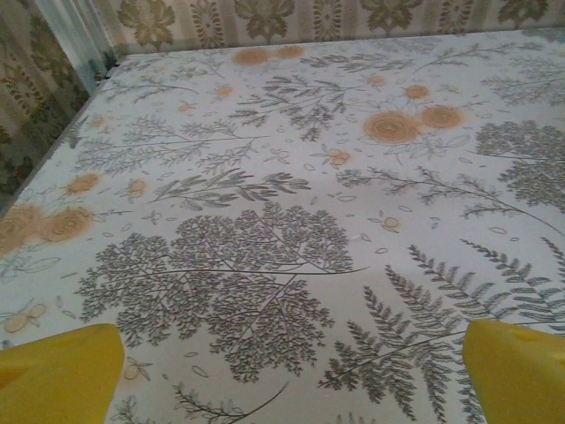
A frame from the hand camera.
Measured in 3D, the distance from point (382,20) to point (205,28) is 8 in.
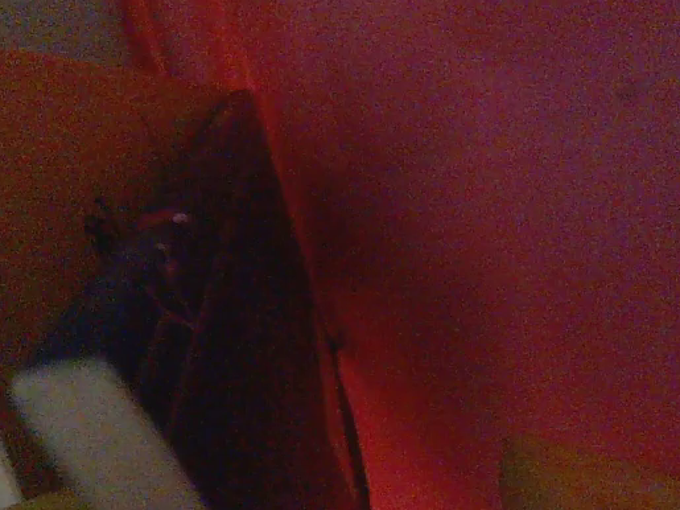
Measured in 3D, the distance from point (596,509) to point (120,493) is 2 in.
